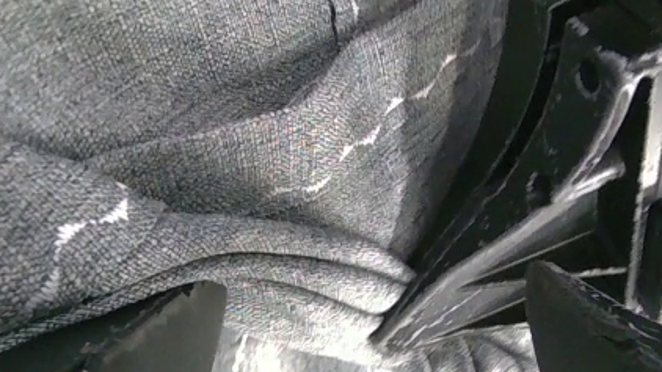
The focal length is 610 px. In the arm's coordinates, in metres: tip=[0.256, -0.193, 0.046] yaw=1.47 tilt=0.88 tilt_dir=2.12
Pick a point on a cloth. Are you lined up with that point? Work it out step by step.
Cloth: pixel (176, 35)
Going straight down, the gripper lands at: (340, 258)
Gap right in the image: about -0.032 m
Gap up in the image: about 0.056 m
Image right, in the arm's axes = (cos(yaw), sin(yaw)) = (cos(1.47), sin(1.47)) = (0.101, 0.995)
Image up, in the arm's axes = (-sin(yaw), cos(yaw)) = (-0.995, 0.101)
Move = gap right * image right + gap up * image up = -0.032 * (0.101, 0.995) + 0.056 * (-0.995, 0.101) = (-0.059, -0.026) m
Target = tip + move = (0.256, -0.193) + (-0.059, -0.026) = (0.197, -0.219) m
Distance to move = sqrt((-0.059)^2 + (-0.026)^2) = 0.064 m
Lined up (within 0.02 m)? 0.064 >= 0.02, so no
